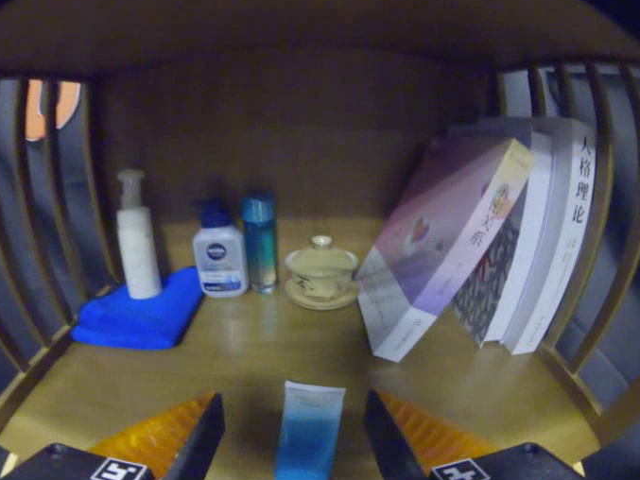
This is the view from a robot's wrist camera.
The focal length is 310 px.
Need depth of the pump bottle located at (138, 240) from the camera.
I'd estimate 26.9 centimeters.
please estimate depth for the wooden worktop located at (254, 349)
That's 23.0 centimeters.
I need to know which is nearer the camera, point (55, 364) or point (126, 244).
I'd say point (55, 364).
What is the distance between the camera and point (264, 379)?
I'd say 19.6 centimeters.
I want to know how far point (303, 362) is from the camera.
It's 21.8 centimeters away.
